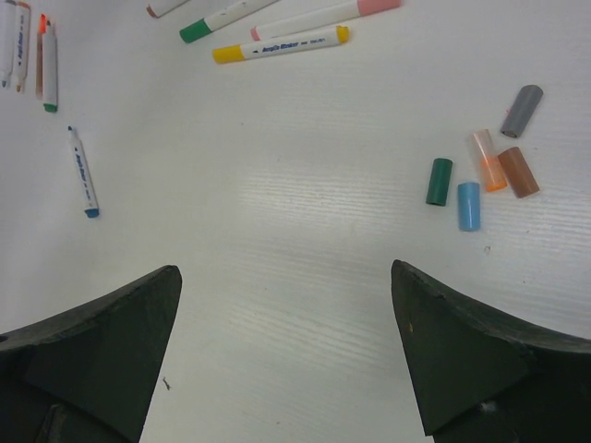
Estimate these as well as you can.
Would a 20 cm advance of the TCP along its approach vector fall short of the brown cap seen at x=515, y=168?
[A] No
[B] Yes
[A]
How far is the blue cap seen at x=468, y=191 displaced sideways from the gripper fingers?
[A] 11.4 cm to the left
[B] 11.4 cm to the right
[B]
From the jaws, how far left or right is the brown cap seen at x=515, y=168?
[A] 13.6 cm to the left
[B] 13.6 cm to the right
[B]
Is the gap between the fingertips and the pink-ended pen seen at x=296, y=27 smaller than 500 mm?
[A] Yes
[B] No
[A]
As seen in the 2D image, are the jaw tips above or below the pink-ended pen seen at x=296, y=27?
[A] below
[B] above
[A]
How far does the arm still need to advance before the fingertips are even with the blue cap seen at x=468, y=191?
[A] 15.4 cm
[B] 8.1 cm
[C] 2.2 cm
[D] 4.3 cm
[B]
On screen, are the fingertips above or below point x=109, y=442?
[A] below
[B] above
[B]
